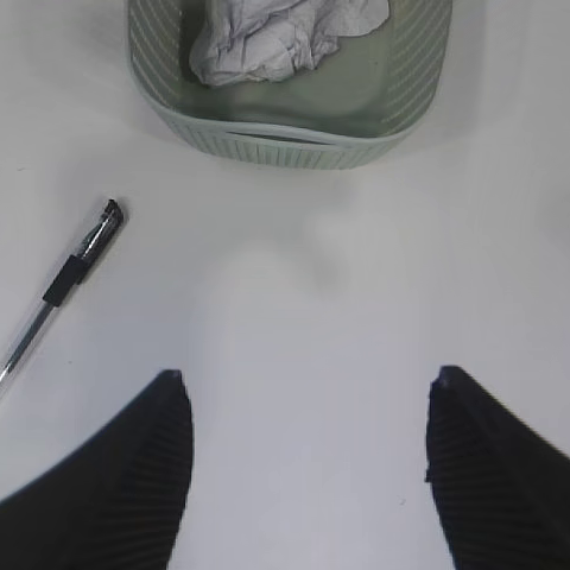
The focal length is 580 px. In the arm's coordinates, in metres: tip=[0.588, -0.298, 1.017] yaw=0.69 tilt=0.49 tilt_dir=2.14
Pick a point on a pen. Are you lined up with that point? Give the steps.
Pen: at (80, 261)
Where the gripper would land: (275, 326)
Error right in the image: about -0.111 m
Error up in the image: about 0.038 m
Image right, in the arm's axes = (cos(yaw), sin(yaw)) = (cos(0.69), sin(0.69)) = (0.771, 0.637)
Image up, in the arm's axes = (-sin(yaw), cos(yaw)) = (-0.637, 0.771)
Move = error right * image right + error up * image up = -0.111 * (0.771, 0.637) + 0.038 * (-0.637, 0.771) = (-0.110, -0.041) m
Target = tip + move = (0.588, -0.298) + (-0.110, -0.041) = (0.478, -0.339) m
Distance to move = sqrt((-0.110)^2 + (-0.041)^2) = 0.117 m
Lined up (within 0.02 m)? 0.117 >= 0.02, so no
